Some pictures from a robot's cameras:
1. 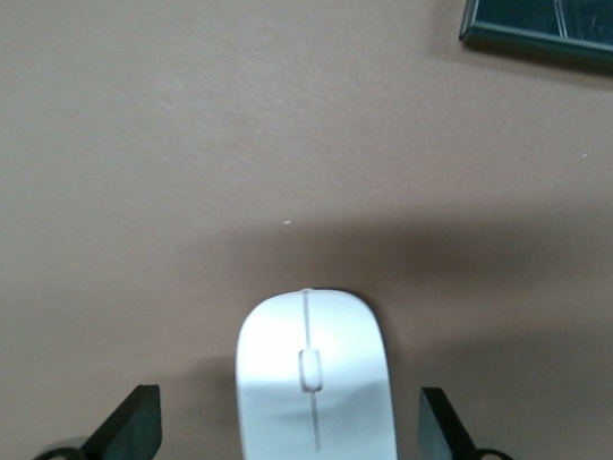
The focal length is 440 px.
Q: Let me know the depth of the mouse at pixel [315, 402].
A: approximately 16.3cm
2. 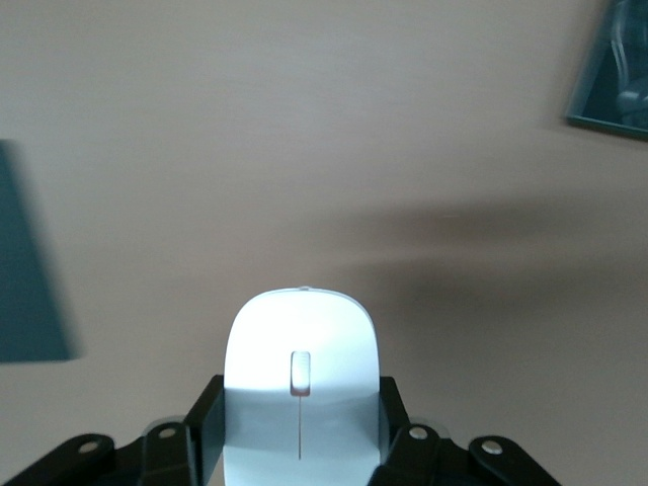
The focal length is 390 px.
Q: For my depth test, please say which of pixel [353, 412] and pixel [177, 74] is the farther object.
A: pixel [177, 74]
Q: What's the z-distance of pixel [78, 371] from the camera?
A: approximately 38.2cm
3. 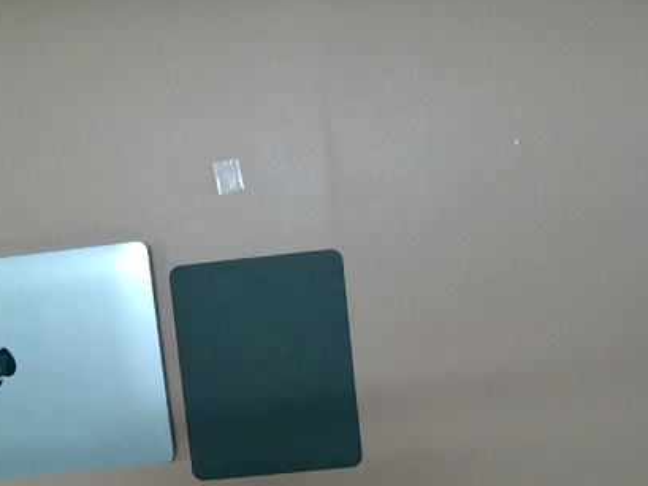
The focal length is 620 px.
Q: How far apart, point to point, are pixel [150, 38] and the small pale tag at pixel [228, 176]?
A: approximately 14.6cm
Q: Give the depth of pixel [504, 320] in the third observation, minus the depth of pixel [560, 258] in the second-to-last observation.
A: 29.7cm
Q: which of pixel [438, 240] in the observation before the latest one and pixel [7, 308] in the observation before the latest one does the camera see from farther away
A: pixel [7, 308] in the observation before the latest one
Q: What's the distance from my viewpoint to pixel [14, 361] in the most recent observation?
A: approximately 55.2cm
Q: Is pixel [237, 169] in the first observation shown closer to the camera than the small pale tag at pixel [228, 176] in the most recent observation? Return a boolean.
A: true
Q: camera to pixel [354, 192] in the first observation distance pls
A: approximately 16.9cm
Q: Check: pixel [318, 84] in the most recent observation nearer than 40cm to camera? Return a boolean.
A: false
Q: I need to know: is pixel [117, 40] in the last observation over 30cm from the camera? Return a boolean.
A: true
